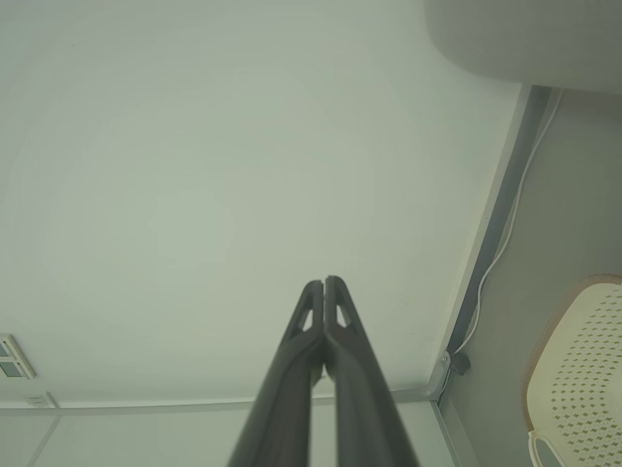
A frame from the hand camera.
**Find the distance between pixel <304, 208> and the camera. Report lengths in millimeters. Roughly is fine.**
I'd estimate 740 mm.

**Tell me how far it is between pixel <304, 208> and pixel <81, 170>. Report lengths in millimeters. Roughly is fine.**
464 mm or so.

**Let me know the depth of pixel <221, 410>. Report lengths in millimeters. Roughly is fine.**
987 mm.

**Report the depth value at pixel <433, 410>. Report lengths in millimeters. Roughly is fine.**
1029 mm.

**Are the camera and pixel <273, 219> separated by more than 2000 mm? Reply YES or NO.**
NO

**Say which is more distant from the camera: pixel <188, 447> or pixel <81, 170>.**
Pixel <188, 447>, I'd say.

